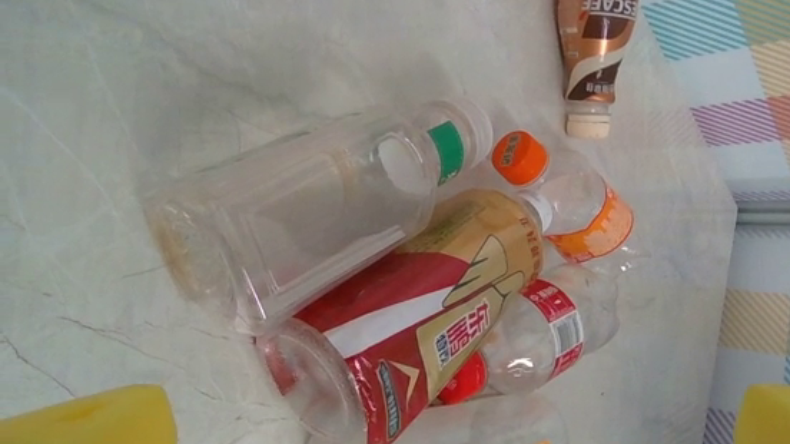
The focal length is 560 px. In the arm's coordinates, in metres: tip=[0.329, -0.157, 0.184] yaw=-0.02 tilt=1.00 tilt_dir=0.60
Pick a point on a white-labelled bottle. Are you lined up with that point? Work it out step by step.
White-labelled bottle: pixel (561, 318)
Spot straight below the gripper: (84, 322)
Gap right in the image ≈ 0.222 m
Gap up in the image ≈ -0.020 m
Image right, in the arm's axes = (cos(yaw), sin(yaw)) = (cos(-0.02), sin(-0.02)) = (1.000, -0.020)
Image up, in the arm's axes = (-sin(yaw), cos(yaw)) = (0.020, 1.000)
Move = gap right · image right + gap up · image up = 0.222 · (1.000, -0.020) + (-0.020) · (0.020, 1.000) = (0.222, -0.024) m
Target = tip + move = (0.329, -0.157) + (0.222, -0.024) = (0.551, -0.181) m
Distance to move = √(0.222² + (-0.024)²) = 0.223 m
Lined up (within 0.02 m)? 0.223 ≥ 0.02, so no
